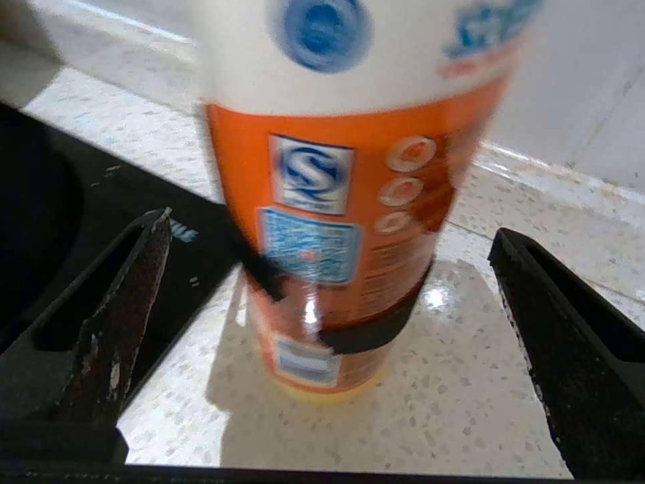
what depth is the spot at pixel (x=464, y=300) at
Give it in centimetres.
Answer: 20.5 cm
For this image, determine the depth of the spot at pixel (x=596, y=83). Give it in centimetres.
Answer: 21.1 cm
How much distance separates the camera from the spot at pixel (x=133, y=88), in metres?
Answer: 0.283 m
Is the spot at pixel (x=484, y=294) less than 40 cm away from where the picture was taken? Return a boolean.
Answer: True
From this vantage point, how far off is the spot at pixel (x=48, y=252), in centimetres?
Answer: 20.7 cm
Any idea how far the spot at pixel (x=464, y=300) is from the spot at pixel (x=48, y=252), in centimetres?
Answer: 20.3 cm
